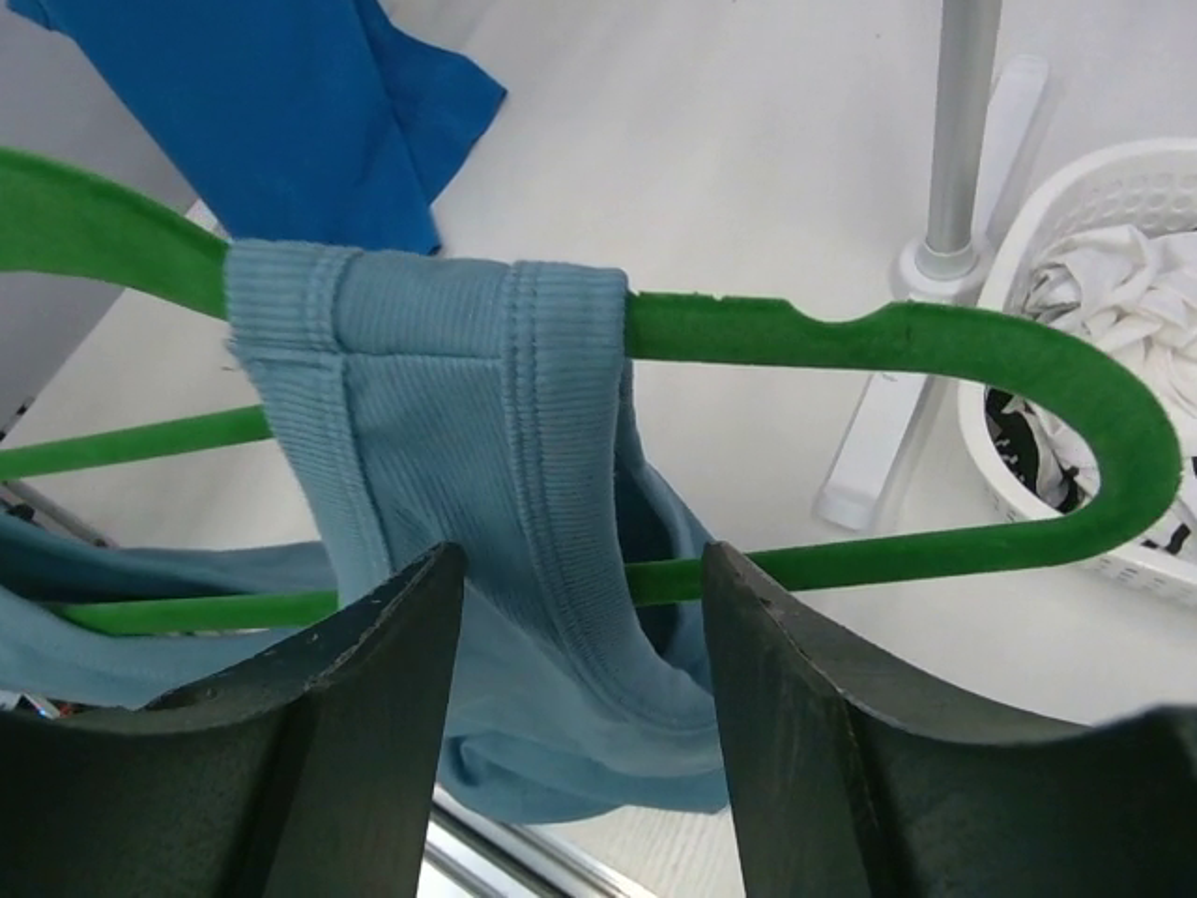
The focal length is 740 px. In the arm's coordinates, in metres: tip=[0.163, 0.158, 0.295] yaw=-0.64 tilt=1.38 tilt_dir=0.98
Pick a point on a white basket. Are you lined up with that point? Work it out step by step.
White basket: at (1141, 186)
Spot straight below the gripper: (580, 554)
Gap right in the image ≈ 0.256 m
Gap up in the image ≈ 0.263 m
Image right, in the arm's axes = (cos(yaw), sin(yaw)) = (cos(-0.64), sin(-0.64)) = (0.802, -0.597)
Image up, in the arm's axes = (-sin(yaw), cos(yaw)) = (0.597, 0.802)
Move = gap right × image right + gap up × image up = 0.256 × (0.802, -0.597) + 0.263 × (0.597, 0.802) = (0.362, 0.058) m
New position = tip + move = (0.163, 0.158) + (0.362, 0.058) = (0.525, 0.216) m
Distance to move = √(0.362² + 0.058²) = 0.367 m
Lined up (within 0.02 m)? 0.367 ≥ 0.02, so no
